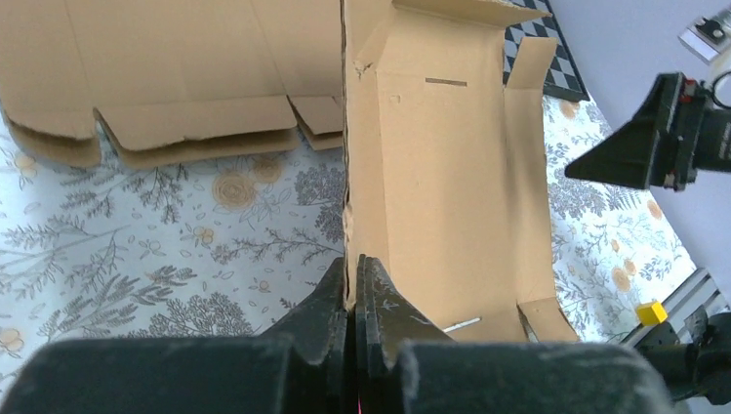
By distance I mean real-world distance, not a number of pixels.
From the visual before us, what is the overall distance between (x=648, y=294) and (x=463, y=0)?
21.07 inches

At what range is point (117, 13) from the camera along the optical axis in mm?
398

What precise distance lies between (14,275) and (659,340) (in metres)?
0.733

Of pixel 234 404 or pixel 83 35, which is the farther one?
pixel 83 35

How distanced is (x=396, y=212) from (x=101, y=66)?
0.957 ft

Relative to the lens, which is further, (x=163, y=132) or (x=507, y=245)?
(x=507, y=245)

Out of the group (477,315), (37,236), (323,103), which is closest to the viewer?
(37,236)

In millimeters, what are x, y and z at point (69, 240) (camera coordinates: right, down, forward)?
(-222, 25, 312)

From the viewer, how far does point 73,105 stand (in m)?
0.342

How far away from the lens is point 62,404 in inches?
1.17

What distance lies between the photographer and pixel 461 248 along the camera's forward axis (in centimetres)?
42.5

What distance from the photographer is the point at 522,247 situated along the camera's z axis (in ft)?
1.580

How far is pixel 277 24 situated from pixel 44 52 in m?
0.232

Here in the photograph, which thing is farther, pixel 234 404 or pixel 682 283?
pixel 682 283

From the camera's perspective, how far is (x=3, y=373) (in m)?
0.266

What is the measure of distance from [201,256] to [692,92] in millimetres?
443

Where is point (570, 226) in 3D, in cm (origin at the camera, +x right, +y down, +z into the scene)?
(29.9, 2.8, 60.9)

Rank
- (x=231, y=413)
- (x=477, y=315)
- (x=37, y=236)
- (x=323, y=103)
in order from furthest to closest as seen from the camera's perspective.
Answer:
(x=323, y=103) > (x=477, y=315) > (x=37, y=236) > (x=231, y=413)

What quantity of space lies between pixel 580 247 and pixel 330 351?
618 mm

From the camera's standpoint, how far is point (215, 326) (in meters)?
0.335

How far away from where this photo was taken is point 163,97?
0.385m

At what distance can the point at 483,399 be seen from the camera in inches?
1.18

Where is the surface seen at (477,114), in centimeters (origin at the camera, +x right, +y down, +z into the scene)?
(11.7, -9.6, 43.7)
